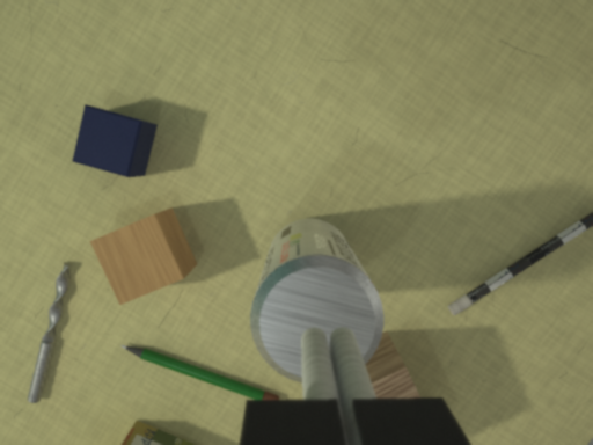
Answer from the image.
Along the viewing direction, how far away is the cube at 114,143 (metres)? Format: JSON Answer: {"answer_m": 0.286}
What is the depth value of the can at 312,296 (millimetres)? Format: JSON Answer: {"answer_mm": 193}
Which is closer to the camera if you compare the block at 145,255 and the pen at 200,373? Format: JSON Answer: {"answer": "block"}
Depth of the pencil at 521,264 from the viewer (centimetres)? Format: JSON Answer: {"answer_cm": 32.1}
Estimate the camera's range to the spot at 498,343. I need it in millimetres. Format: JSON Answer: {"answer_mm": 335}
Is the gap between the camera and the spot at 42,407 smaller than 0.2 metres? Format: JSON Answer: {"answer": false}
